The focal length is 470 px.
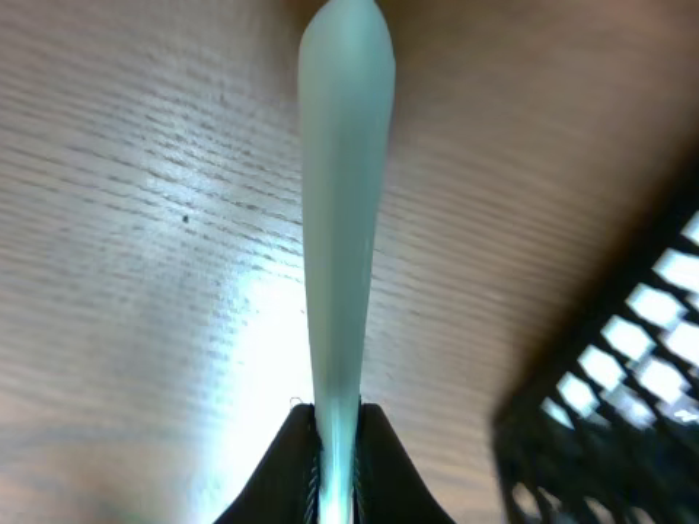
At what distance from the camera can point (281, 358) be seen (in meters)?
0.170

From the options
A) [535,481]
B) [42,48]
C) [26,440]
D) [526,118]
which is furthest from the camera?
[26,440]

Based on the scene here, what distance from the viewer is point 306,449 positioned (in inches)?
2.91

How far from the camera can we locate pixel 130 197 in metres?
0.133

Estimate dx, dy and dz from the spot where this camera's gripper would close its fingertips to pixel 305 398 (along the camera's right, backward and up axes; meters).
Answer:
(-0.012, -0.086, -0.018)

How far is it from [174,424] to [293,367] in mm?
56

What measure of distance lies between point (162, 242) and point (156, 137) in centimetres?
3.2

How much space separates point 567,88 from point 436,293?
7.1 cm

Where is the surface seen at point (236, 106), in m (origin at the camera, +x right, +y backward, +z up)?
(-0.030, -0.123, 0.041)

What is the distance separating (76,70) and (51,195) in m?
0.037

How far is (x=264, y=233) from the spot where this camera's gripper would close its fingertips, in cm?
6.7

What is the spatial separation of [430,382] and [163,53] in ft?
0.462

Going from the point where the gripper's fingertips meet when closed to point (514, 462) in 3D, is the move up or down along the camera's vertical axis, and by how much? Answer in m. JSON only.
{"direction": "down", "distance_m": 0.036}

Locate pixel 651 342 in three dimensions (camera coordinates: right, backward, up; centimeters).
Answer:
(8.3, -13.2, -2.2)

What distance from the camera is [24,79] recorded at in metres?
0.114

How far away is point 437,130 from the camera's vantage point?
0.429 feet

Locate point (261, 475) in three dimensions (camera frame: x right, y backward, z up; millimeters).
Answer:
(-12, -64, -29)

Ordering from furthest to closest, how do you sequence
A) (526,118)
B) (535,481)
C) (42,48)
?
(535,481)
(526,118)
(42,48)

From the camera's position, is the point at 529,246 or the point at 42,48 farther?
the point at 529,246

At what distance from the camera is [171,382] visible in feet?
0.563

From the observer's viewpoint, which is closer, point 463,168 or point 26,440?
point 463,168

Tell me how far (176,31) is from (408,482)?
0.110 meters

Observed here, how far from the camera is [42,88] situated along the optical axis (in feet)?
0.380

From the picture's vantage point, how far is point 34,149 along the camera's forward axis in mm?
124

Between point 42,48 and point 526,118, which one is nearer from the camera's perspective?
point 42,48

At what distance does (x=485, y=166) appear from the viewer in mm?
138

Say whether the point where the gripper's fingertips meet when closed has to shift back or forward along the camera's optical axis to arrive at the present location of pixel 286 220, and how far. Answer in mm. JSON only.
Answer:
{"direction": "forward", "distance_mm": 46}
